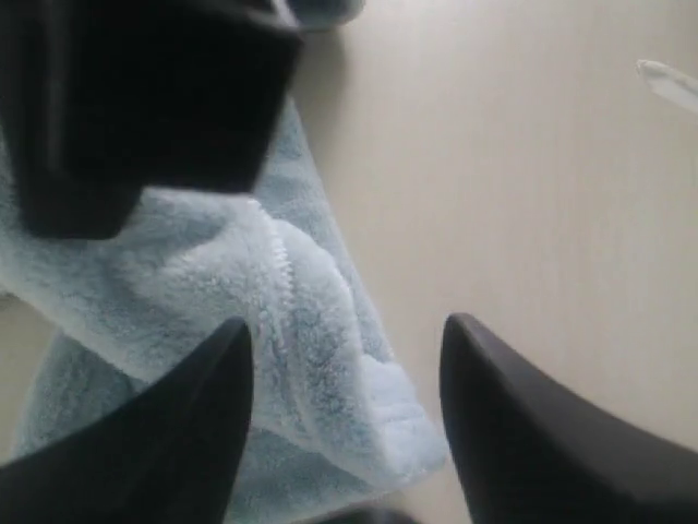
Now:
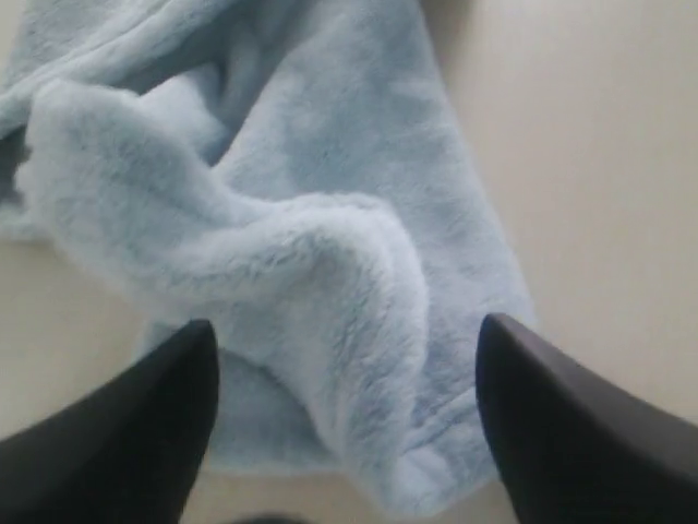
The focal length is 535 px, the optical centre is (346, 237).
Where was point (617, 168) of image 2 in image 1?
[475, 247]
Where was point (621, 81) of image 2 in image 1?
[478, 166]
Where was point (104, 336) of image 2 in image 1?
out of view
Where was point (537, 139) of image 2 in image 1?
[407, 219]
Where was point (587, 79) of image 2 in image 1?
[450, 163]
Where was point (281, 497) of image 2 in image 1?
out of view
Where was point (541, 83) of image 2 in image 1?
[411, 166]
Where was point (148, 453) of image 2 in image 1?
on the gripper
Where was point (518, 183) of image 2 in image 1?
[390, 261]
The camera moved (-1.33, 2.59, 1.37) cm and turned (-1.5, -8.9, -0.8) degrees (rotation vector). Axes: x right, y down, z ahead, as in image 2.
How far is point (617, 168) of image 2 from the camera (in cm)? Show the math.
In image 1: (475, 247)
Lens distortion: small
Corrected for the turn = (475, 247) rotated by (1.5, 8.9, 0.8) degrees = (567, 236)
Shift in y = 236 - 168 = 68 px
Pixels from centre = 236 - 237 = -1 px
Depth = (focal length * move down - pixels from centre * move ahead) / shift = (535 * 2.59 - (-1) * 1.37) / 68 = (1385.65 - (-1.37)) / 68 = 1387.02 / 68 = 20.4 cm
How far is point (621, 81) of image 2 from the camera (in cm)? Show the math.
In image 1: (478, 166)
Lens distortion: small
Corrected for the turn = (478, 166) rotated by (1.5, 8.9, 0.8) degrees = (572, 150)
Shift in y = 150 - 81 = 69 px
Pixels from centre = 150 - 237 = -87 px
Depth = (focal length * move down - pixels from centre * move ahead) / shift = (535 * 2.59 - (-87) * 1.37) / 69 = (1385.65 - (-119.19)) / 69 = 1504.84 / 69 = 21.8 cm
